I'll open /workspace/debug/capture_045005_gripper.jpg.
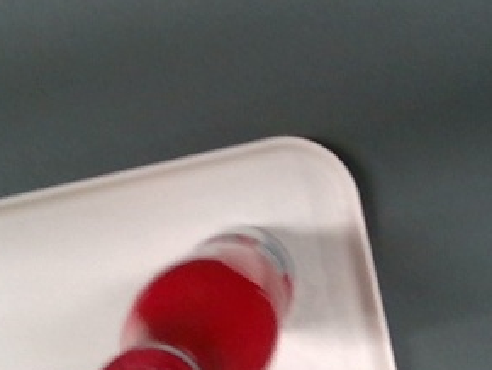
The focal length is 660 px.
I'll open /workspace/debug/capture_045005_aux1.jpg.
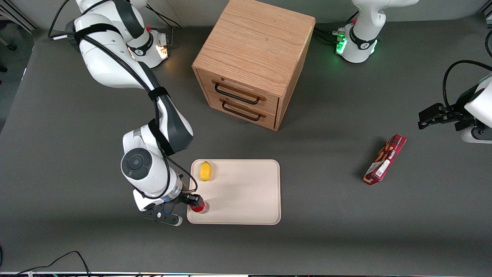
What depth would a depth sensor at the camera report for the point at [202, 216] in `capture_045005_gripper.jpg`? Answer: About 31.9 centimetres
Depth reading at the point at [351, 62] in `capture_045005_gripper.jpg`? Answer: About 31.1 centimetres
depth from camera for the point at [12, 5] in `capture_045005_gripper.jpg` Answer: About 32.3 centimetres
